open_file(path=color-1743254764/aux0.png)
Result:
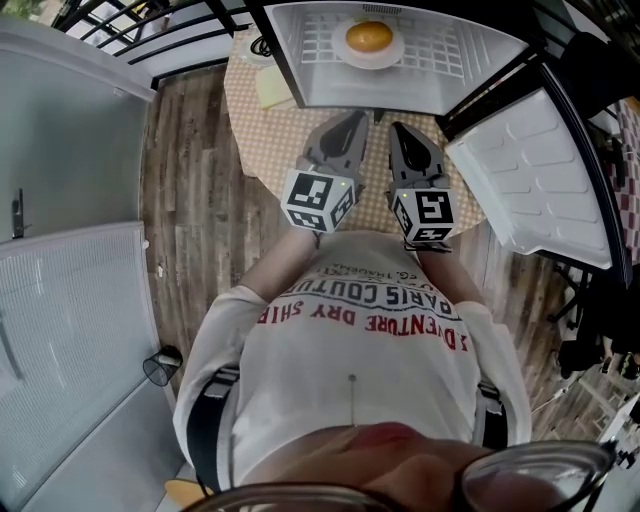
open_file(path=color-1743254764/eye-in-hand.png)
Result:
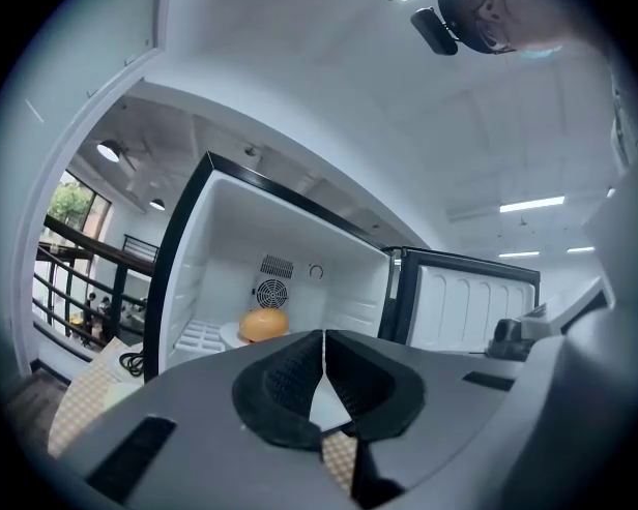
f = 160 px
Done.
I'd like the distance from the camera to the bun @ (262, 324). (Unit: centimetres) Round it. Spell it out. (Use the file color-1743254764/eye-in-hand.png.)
twenty-four centimetres
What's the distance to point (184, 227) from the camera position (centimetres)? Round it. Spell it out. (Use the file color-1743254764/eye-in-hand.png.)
fifteen centimetres
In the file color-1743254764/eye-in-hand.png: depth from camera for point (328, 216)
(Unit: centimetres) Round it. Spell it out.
twenty-six centimetres
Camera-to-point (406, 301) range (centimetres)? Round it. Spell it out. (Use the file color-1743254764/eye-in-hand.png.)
twenty-nine centimetres
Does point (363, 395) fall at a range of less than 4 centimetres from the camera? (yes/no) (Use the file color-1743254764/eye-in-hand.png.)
no
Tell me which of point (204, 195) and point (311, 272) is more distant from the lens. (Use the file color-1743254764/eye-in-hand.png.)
point (311, 272)
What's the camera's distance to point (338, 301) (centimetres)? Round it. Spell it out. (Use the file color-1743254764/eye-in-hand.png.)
forty-four centimetres
